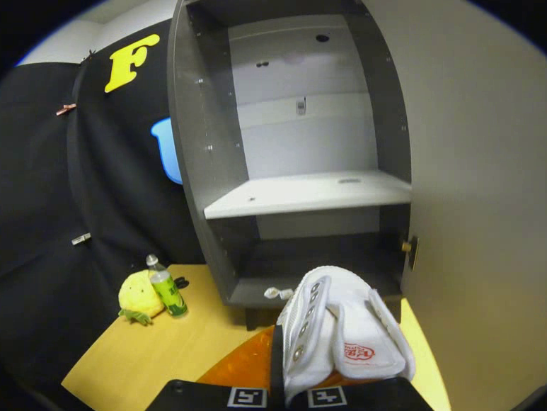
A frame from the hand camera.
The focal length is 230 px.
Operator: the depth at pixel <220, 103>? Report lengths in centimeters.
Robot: 46.5 cm
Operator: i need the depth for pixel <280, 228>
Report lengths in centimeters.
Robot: 64.9 cm
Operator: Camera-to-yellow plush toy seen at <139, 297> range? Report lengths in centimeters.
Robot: 50.7 cm
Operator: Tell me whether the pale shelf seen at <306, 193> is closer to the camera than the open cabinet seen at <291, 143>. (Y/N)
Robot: Y
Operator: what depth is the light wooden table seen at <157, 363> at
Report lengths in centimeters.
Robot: 35.6 cm
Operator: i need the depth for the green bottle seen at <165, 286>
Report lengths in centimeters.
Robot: 49.6 cm
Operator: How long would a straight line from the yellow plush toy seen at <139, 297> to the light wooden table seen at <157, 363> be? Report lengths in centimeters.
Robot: 21.6 cm
